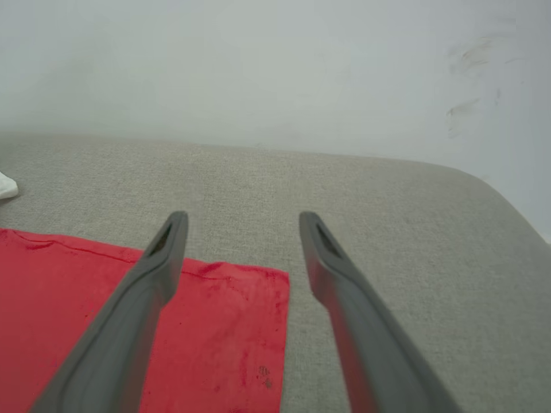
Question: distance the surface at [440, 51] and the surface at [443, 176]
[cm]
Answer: Roughly 21.8 cm

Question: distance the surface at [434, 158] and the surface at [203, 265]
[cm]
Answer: Roughly 53.3 cm

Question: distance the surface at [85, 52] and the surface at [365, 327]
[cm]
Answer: Roughly 62.8 cm

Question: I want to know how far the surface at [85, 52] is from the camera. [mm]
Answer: Roughly 467 mm

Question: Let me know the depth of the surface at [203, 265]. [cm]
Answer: Roughly 21.9 cm

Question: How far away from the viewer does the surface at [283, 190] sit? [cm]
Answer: Roughly 31.5 cm

